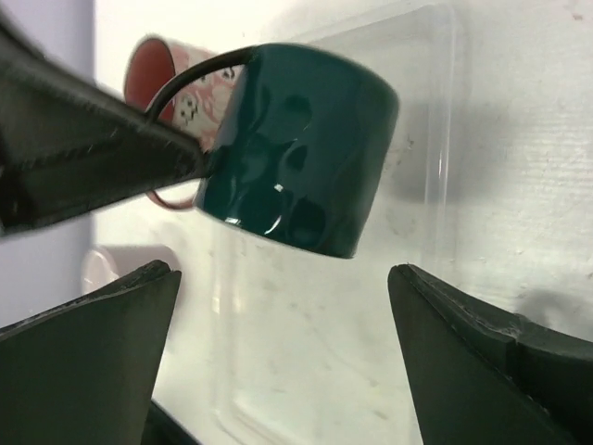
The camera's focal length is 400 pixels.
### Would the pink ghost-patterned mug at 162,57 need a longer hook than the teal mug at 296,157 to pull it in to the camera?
Yes

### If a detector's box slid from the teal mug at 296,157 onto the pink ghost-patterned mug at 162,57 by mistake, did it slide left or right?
Left

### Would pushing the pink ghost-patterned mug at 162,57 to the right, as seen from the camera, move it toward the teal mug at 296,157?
Yes

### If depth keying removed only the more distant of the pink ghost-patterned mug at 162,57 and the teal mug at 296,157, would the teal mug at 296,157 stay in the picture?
Yes

